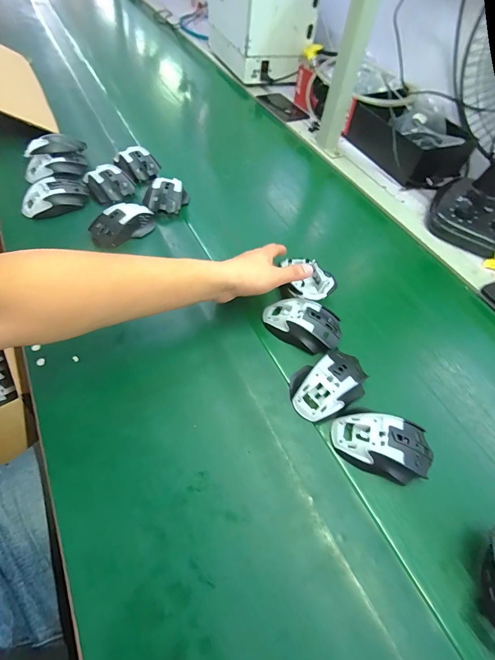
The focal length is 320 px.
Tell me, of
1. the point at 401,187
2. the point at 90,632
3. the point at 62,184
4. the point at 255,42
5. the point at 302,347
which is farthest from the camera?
the point at 255,42

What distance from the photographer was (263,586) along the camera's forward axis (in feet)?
1.025

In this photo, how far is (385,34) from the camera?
77.3 cm

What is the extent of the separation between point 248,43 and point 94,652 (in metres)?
1.188

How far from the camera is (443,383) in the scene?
18.21 inches

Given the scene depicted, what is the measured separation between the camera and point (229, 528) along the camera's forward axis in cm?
33.6

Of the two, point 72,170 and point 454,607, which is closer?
point 454,607

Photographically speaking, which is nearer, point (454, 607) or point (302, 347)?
point (454, 607)

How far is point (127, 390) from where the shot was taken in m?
0.421

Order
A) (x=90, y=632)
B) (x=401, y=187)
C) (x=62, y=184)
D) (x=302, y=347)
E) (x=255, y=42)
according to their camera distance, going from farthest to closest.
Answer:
1. (x=255, y=42)
2. (x=401, y=187)
3. (x=62, y=184)
4. (x=302, y=347)
5. (x=90, y=632)

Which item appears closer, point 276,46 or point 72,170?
point 72,170

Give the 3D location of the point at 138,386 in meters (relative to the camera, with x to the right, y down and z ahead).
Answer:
(-0.146, 0.075, 0.424)

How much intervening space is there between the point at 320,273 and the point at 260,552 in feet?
1.268

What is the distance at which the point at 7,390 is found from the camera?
0.630 meters

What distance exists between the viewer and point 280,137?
97.7cm

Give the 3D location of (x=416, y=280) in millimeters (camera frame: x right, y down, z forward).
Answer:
(356, -104, 669)

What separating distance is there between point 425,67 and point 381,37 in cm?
16.6

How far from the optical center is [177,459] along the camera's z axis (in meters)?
0.371

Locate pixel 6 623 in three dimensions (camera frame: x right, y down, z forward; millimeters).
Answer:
(-243, 296, 319)

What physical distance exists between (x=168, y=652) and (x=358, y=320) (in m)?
0.664

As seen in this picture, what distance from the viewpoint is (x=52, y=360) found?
0.427 meters

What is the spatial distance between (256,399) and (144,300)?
18.7 cm

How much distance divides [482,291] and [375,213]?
0.292 metres
